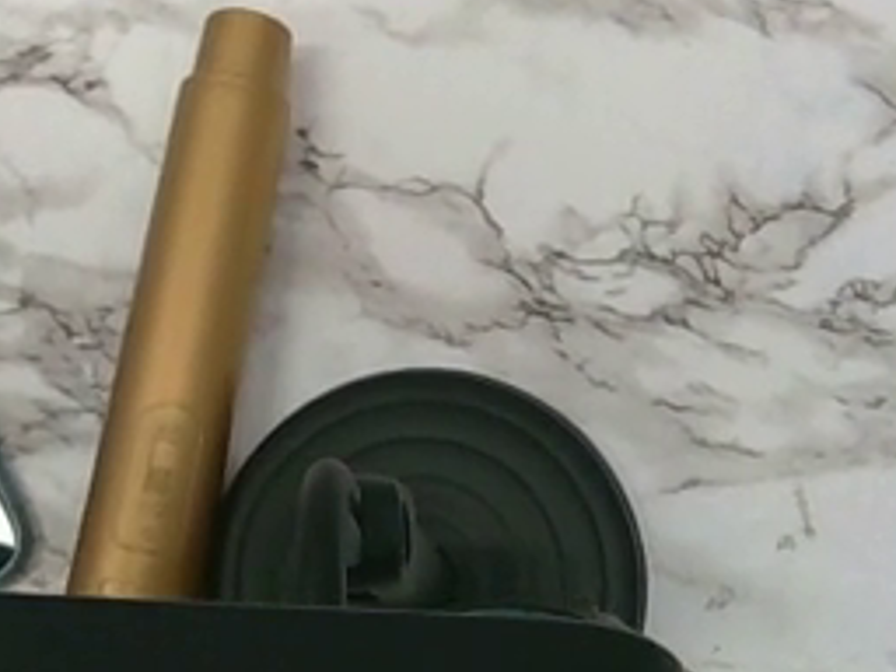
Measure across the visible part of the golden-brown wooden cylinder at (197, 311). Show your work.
Real size: about 3.3 cm
Opposite edges: (135, 297), (254, 324)
Size in pixels = sqrt((254 - 135)^2 + (324 - 297)^2) = 122 px
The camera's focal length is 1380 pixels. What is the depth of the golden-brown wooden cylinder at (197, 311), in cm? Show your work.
Distance from the camera = focal length * real size / size in pixels = 1380 * 3.3 / 122 = 37.3 cm
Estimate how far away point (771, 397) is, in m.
0.351
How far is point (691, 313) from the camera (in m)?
0.358
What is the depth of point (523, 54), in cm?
37.8
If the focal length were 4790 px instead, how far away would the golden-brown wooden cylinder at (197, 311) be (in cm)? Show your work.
Distance from the camera = focal length * real size / size in pixels = 4790 * 3.3 / 122 = 129.6 cm
